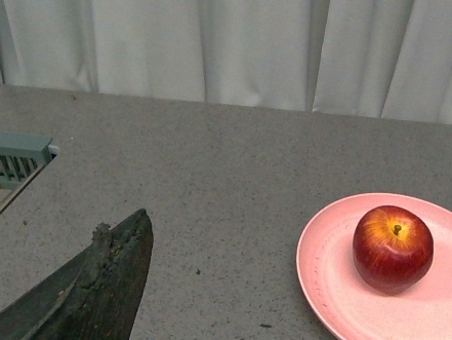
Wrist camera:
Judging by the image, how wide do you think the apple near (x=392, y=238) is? 80 mm
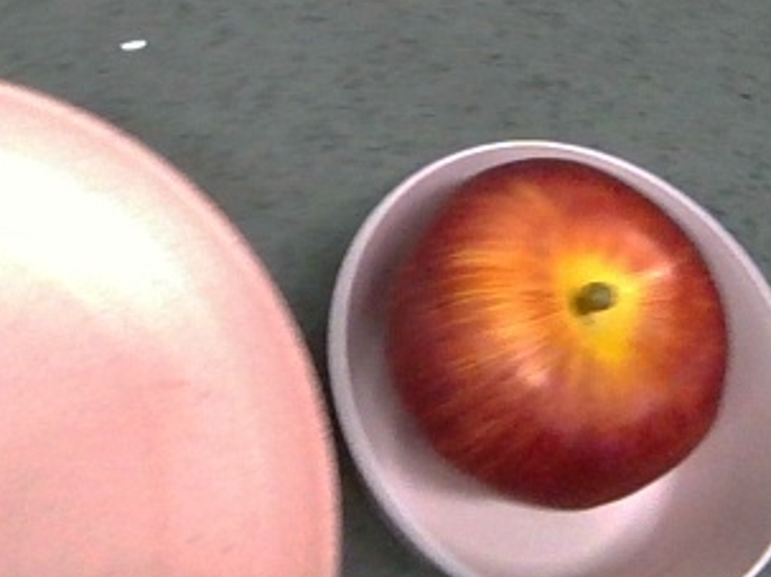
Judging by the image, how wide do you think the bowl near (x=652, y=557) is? 117 mm
